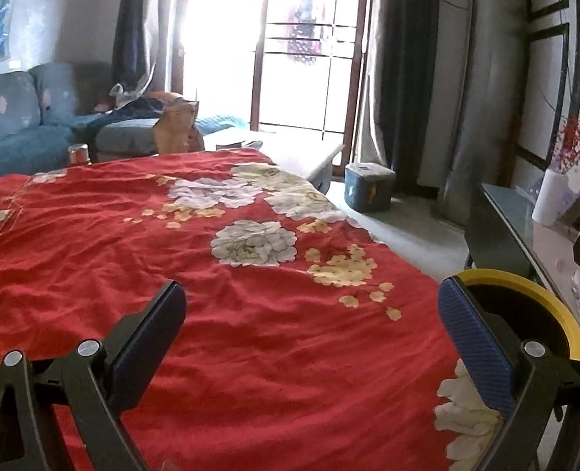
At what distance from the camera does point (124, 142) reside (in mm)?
1622

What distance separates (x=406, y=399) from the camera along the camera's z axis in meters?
0.20

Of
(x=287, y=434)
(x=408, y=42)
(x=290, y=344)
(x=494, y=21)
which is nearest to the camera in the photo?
(x=287, y=434)

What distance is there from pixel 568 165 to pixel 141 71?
284.0 cm

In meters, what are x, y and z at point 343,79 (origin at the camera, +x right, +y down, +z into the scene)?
(0.401, -1.192, 2.125)

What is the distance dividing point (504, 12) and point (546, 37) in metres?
0.29

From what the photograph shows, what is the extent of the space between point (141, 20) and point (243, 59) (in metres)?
0.98

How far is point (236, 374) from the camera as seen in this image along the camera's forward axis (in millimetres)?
222

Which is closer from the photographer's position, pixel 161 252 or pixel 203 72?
pixel 161 252

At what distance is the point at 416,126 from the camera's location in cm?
182.5

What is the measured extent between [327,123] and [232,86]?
2.878 feet

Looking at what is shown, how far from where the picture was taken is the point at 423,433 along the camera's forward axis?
171 millimetres

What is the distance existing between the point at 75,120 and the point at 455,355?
102.47 inches

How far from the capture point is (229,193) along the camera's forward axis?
524 millimetres

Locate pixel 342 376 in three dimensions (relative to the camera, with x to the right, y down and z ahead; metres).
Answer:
(0.040, 0.113, 0.226)

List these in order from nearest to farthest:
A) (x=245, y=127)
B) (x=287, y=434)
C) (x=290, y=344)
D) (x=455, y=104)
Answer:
(x=287, y=434), (x=290, y=344), (x=455, y=104), (x=245, y=127)

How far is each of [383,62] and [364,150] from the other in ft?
2.03

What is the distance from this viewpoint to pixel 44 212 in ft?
1.27

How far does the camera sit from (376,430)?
178 mm

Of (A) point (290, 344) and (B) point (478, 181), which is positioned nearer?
(A) point (290, 344)

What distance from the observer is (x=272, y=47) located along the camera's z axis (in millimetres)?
2169

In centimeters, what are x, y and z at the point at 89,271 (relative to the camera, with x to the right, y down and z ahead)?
(-22.9, 4.7, 29.8)

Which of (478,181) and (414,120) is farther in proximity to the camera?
(414,120)
